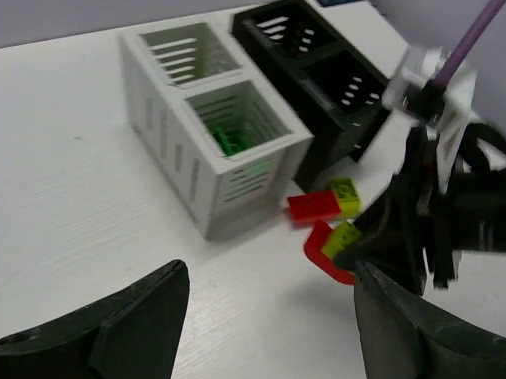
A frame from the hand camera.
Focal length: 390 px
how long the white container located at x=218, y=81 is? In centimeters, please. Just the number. 24.0
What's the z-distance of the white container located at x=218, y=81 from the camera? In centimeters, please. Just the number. 38.1
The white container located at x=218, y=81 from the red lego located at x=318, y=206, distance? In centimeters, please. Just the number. 18.5
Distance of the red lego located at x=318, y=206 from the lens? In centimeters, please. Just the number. 47.8
